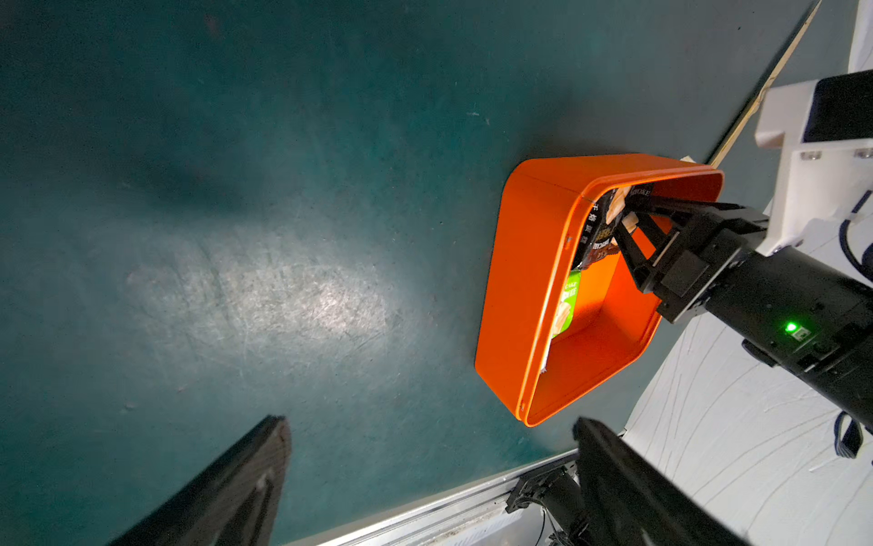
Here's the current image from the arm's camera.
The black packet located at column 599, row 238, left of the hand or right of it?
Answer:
right
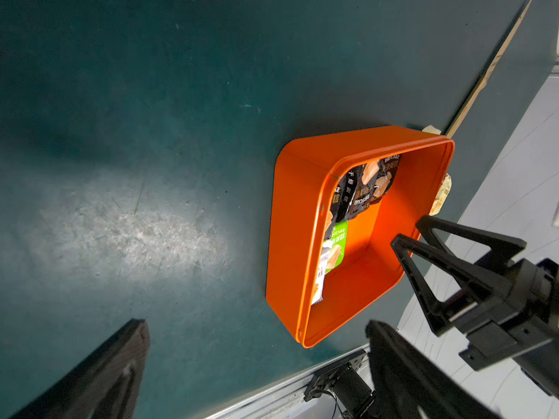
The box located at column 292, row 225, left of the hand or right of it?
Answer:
right
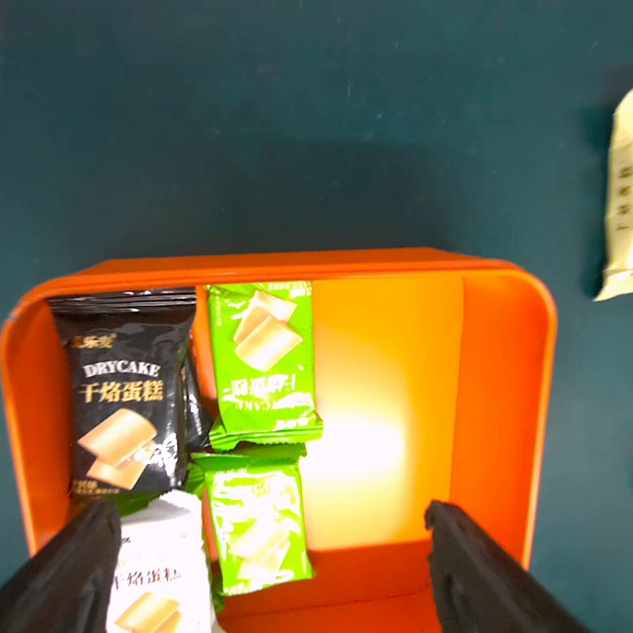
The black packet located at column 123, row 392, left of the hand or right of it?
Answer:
left
